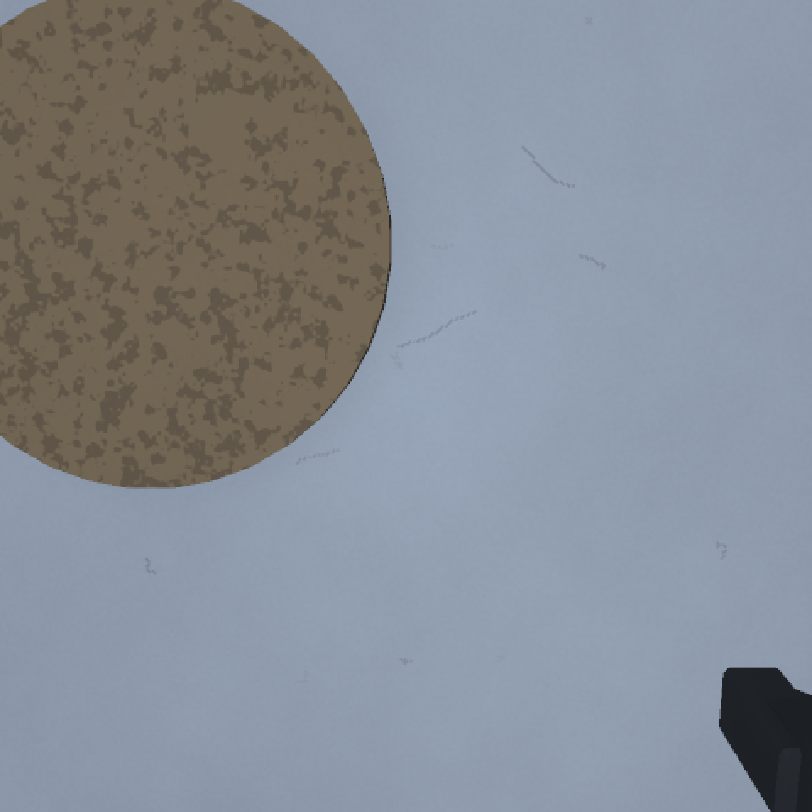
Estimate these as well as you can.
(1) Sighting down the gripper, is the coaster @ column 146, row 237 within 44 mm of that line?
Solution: No.
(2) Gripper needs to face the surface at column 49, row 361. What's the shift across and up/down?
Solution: To point right at the surface at column 49, row 361, I need to shift 57 mm left and 30 mm up.
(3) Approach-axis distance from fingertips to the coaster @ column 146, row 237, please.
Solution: Along where the gripper points, the separation between its tips and the coaster @ column 146, row 237 is 62 mm.
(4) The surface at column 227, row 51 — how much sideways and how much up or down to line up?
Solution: To face the surface at column 227, row 51 head-on, the hand should translate 24 mm left and 83 mm up.
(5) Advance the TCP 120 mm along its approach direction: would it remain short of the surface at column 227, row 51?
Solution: No.
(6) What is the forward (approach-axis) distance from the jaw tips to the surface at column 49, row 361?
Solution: In the pointing direction, the distance still to close between the jaws and the surface at column 49, row 361 is 61 mm.
